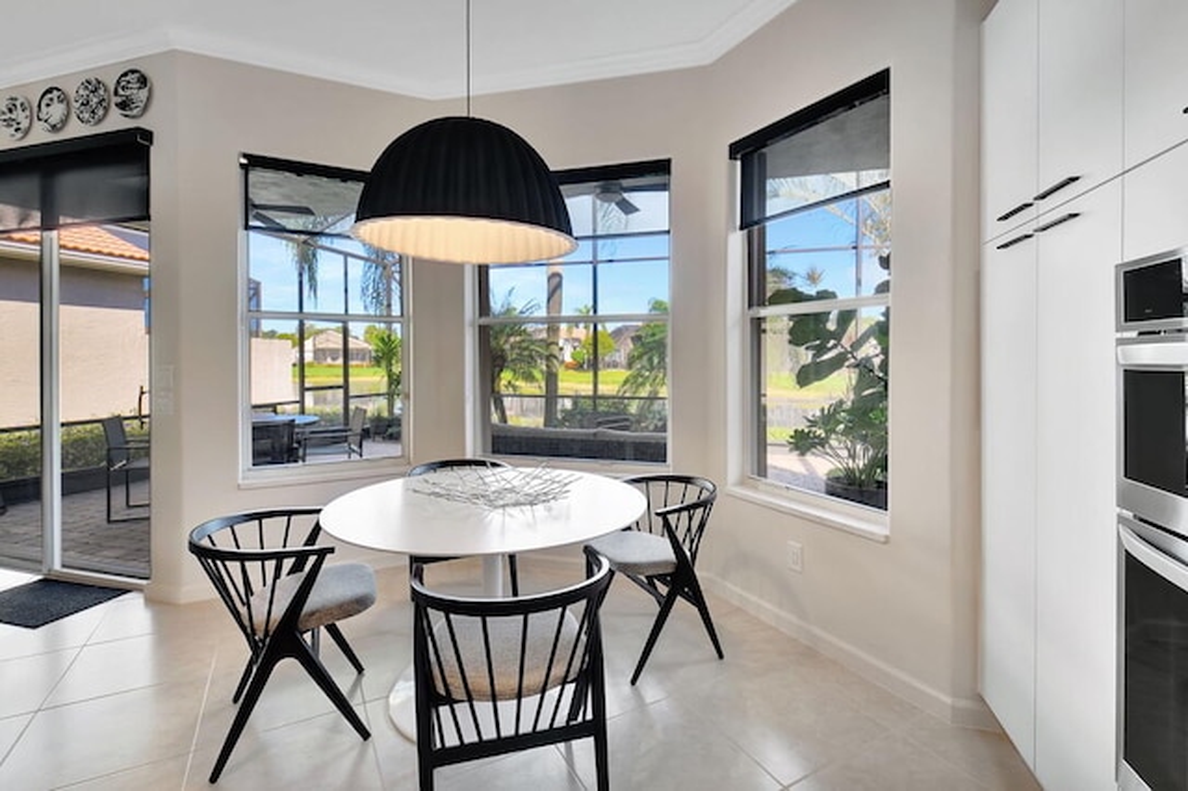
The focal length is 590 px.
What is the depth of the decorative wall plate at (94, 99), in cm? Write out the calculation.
Endpoints: (91, 77), (91, 126)
Actual size: about 27.1 cm
Size in the image = 126 - 77 = 49 px
Distance from the camera = focal length * actual size / size in the image = 590 * 27.1 / 49 = 326.3 cm
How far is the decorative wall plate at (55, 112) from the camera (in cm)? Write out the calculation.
Endpoints: (52, 86), (52, 133)
Actual size: about 26.8 cm
Size in the image = 133 - 86 = 47 px
Distance from the camera = focal length * actual size / size in the image = 590 * 26.8 / 47 = 336.4 cm
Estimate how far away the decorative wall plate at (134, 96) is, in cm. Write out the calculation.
Endpoints: (132, 67), (132, 119)
Actual size: about 27.9 cm
Size in the image = 119 - 67 = 52 px
Distance from the camera = focal length * actual size / size in the image = 590 * 27.9 / 52 = 316.6 cm
